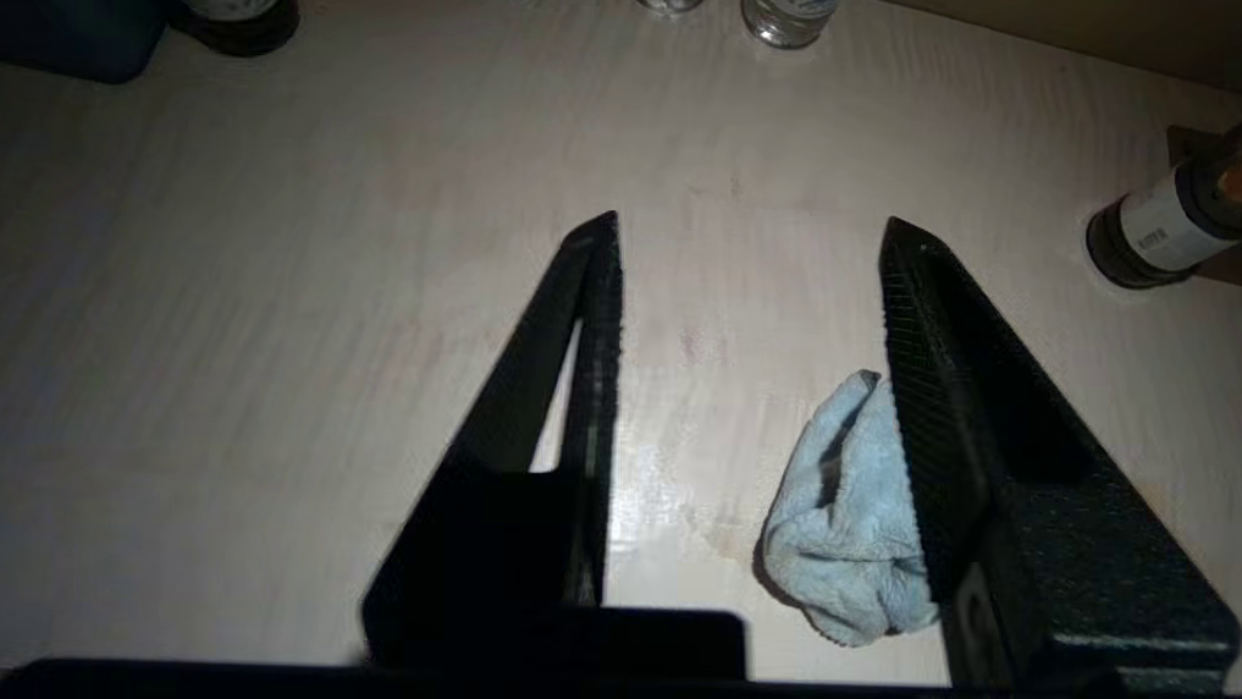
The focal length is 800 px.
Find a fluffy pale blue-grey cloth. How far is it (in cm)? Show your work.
Pixel: (843, 548)
Endpoints: (814, 415), (861, 644)
Span in pixels = √((861 − 814)² + (644 − 415)²) = 234 px
Actual span ≈ 12.9 cm
Distance from the camera = focal length × actual span ÷ span in pixels = 800 × 12.9 ÷ 234 = 44.1 cm
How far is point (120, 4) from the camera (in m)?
0.438
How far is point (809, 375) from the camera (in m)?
0.496
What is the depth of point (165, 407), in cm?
42.0
